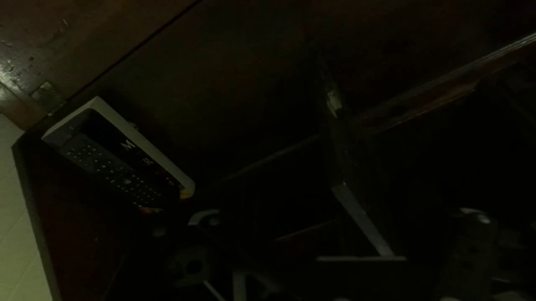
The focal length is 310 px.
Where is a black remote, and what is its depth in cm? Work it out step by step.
Pixel: (113, 167)
Opposite edges: (67, 116), (175, 202)
Apparent size = √((175 − 67)² + (202 − 116)²) = 138 px
Real size ≈ 18.3 cm
Distance = focal length × real size ÷ apparent size = 310 × 18.3 ÷ 138 = 41.1 cm
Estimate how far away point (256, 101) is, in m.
0.40
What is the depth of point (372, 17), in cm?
32.9
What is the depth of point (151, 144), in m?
0.45
